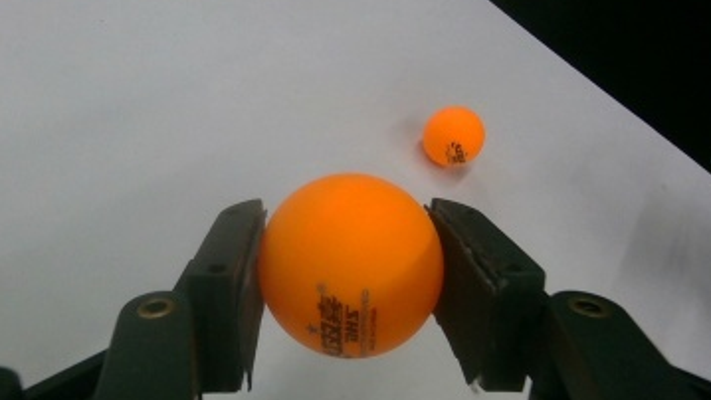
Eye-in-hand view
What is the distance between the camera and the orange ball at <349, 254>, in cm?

Roughly 7 cm from the viewpoint.

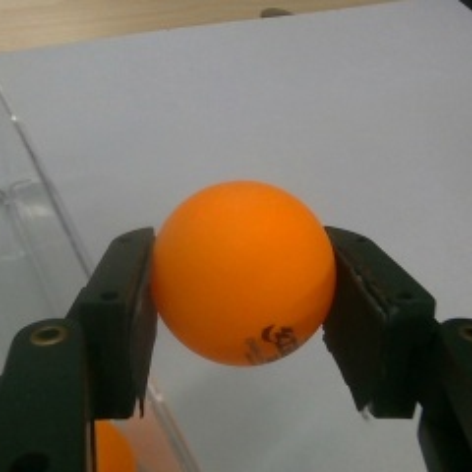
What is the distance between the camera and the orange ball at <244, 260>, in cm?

Roughly 7 cm from the viewpoint.

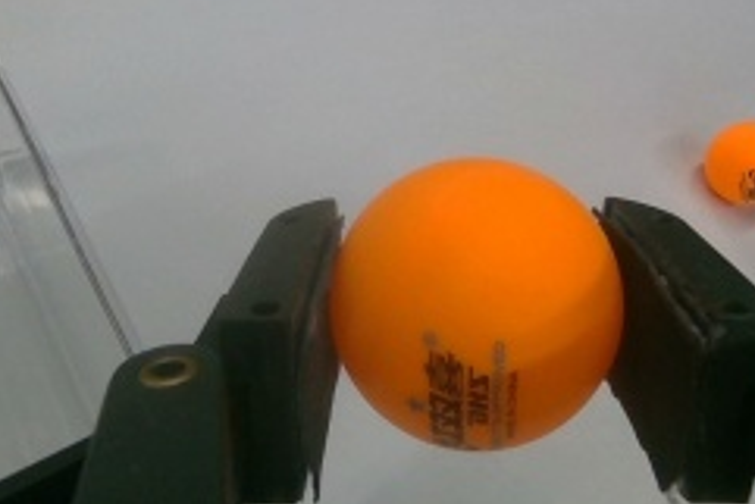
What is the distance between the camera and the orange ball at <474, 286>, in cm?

Roughly 7 cm from the viewpoint.

